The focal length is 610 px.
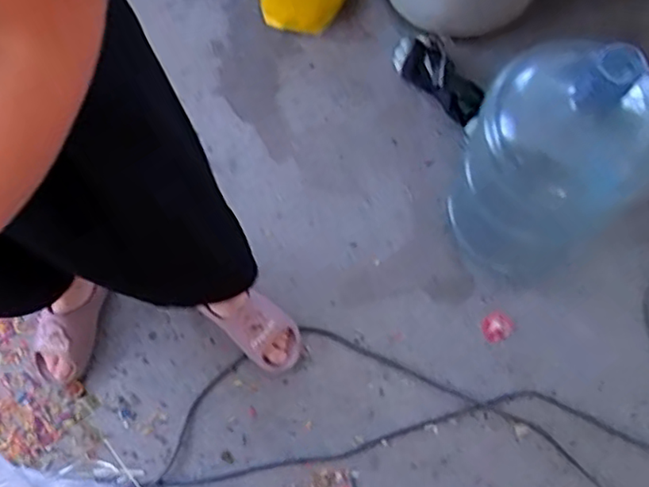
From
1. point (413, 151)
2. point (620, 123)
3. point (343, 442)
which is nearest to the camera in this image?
point (620, 123)

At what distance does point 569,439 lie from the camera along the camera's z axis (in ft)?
3.403

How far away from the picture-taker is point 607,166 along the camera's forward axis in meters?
0.964

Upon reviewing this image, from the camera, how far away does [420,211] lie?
1.211 m

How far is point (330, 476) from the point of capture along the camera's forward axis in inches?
40.95

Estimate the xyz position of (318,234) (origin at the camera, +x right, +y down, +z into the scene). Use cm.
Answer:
(-1.1, -1.4, 121.3)

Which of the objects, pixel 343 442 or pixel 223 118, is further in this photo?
pixel 223 118

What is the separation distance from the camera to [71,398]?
1100mm

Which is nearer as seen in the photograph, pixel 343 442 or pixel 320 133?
pixel 343 442

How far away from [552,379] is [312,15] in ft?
2.783

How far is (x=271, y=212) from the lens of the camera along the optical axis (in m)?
1.226

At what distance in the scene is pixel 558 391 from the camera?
1.070 m

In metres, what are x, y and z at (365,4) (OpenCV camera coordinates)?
(0.087, -0.493, 1.345)

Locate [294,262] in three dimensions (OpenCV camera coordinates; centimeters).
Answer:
(-5.7, 4.2, 118.9)

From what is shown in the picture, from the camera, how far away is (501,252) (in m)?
1.099

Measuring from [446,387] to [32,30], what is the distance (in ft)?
3.084

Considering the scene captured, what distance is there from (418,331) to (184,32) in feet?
2.645

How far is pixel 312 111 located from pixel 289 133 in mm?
66

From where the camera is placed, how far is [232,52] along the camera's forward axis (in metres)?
1.350

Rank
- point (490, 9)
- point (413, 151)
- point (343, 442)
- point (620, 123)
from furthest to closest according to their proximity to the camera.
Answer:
point (490, 9) > point (413, 151) > point (343, 442) > point (620, 123)

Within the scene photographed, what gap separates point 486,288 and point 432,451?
31.3cm

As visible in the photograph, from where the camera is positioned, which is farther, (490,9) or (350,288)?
(490,9)

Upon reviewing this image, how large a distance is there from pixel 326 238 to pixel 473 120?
0.357 meters
